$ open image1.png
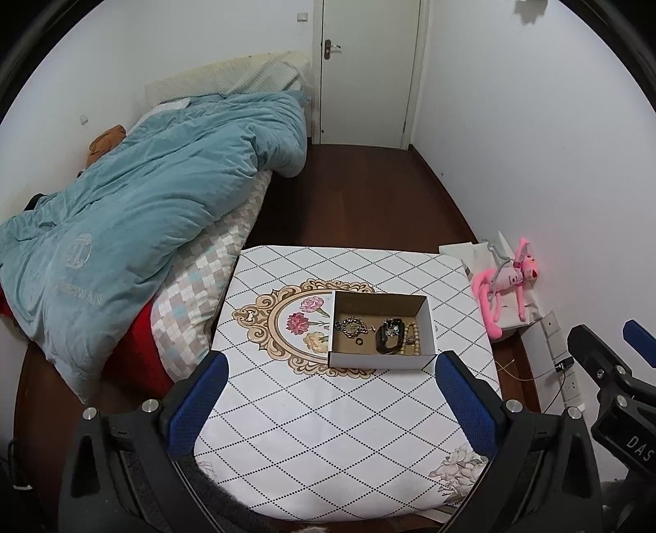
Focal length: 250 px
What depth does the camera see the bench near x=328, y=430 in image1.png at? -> roughly 35.2 centimetres
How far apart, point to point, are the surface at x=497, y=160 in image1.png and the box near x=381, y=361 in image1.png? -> roughly 115.8 centimetres
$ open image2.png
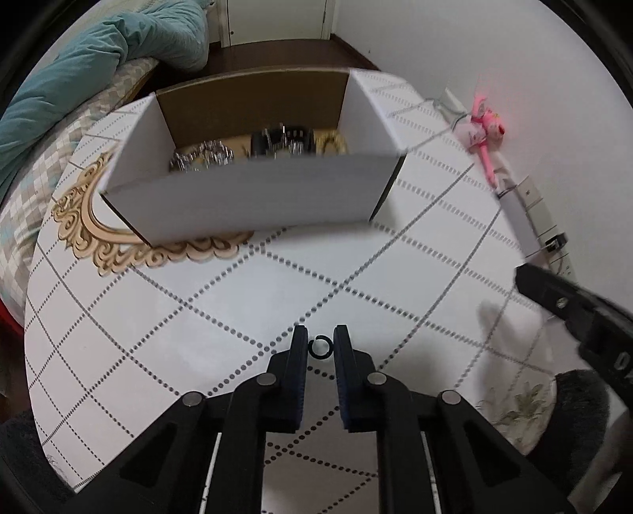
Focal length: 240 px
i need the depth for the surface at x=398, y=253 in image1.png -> roughly 61.1 centimetres
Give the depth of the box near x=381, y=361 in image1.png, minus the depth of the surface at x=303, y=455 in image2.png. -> 27.3 centimetres
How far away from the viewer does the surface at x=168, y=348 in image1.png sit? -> roughly 41.0 centimetres
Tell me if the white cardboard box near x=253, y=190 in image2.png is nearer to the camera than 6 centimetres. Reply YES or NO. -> NO
